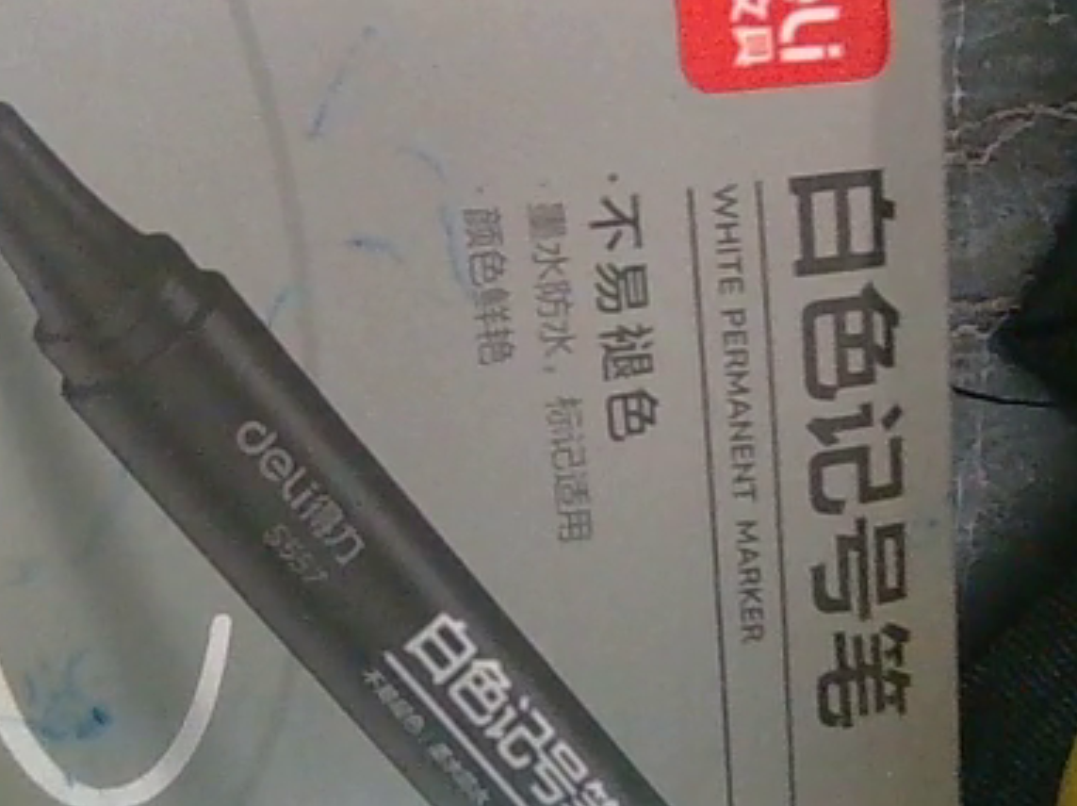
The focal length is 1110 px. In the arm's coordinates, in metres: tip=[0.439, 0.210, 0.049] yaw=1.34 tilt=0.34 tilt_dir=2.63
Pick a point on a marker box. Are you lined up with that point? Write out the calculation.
Marker box: at (445, 241)
Spot straight below the gripper: (516, 760)
Gap right in the picture ~ -0.006 m
Gap up in the picture ~ 0.044 m
Picture right, in the arm's axes = (cos(yaw), sin(yaw)) = (cos(1.34), sin(1.34)) = (0.229, 0.973)
Picture up, in the arm's axes = (-sin(yaw), cos(yaw)) = (-0.973, 0.229)
Move = gap right * picture right + gap up * picture up = -0.006 * (0.229, 0.973) + 0.044 * (-0.973, 0.229) = (-0.044, 0.004) m
Target = tip + move = (0.439, 0.210) + (-0.044, 0.004) = (0.395, 0.214) m
Length of the move = sqrt((-0.044)**2 + 0.004**2) = 0.044 m
Lined up (within 0.02 m)? 0.044 >= 0.02, so no
